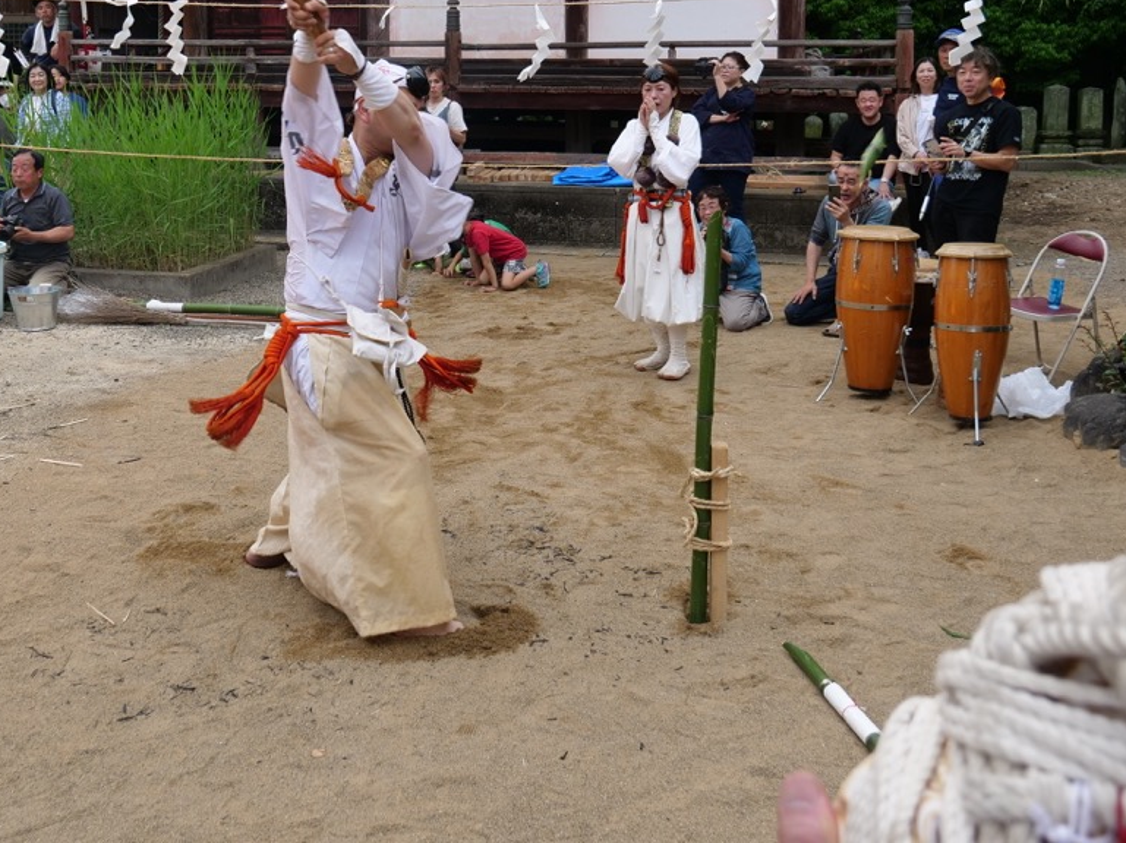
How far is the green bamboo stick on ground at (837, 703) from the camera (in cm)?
329.5
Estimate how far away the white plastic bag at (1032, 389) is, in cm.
611.3
